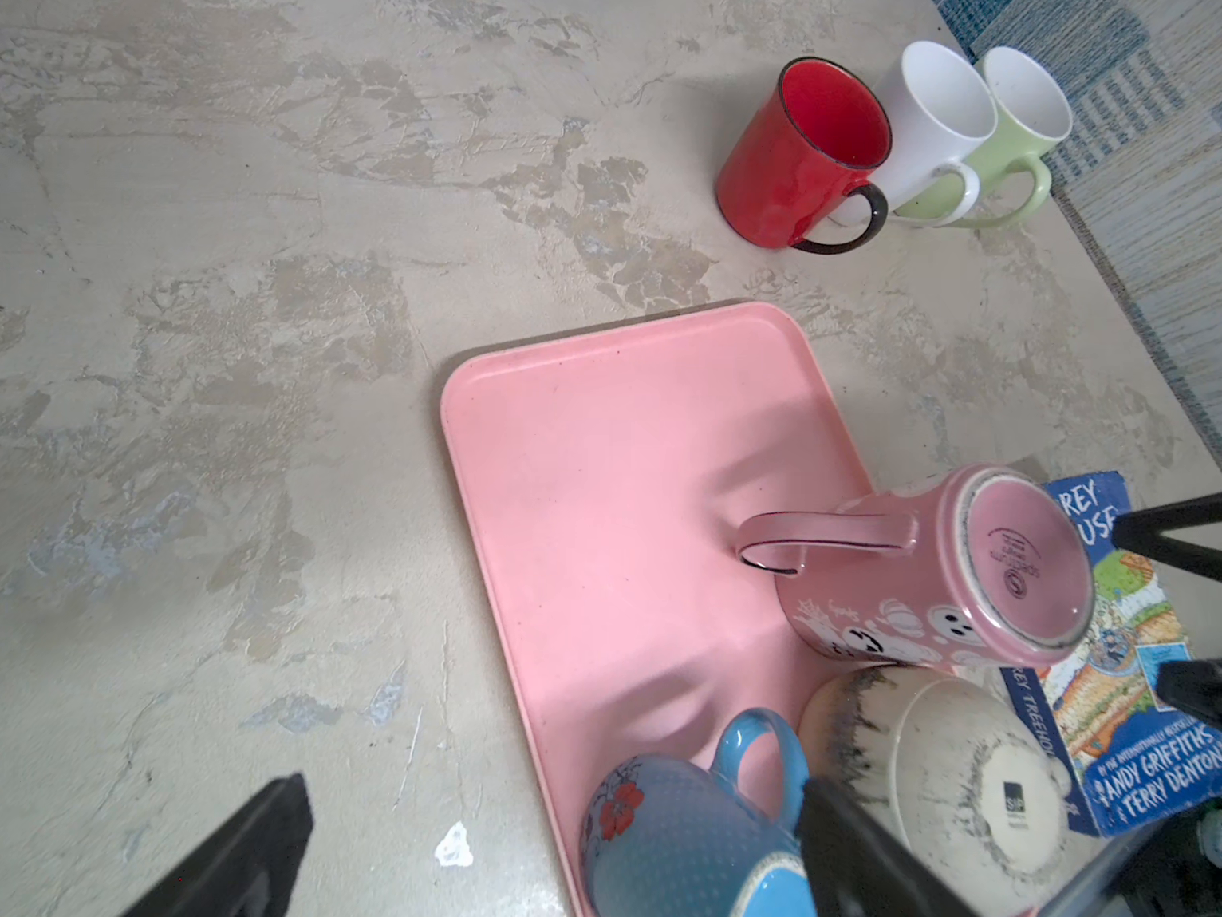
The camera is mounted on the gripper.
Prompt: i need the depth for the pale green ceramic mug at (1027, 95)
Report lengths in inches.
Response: 16.6 inches.

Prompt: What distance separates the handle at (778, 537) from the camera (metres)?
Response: 0.294 metres.

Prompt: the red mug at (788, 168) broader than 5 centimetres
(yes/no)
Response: Yes.

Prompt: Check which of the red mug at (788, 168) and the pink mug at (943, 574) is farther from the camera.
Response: The red mug.

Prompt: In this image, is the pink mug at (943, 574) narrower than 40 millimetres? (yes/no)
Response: No.

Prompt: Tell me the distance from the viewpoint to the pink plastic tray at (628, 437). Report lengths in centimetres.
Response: 33.7 centimetres.

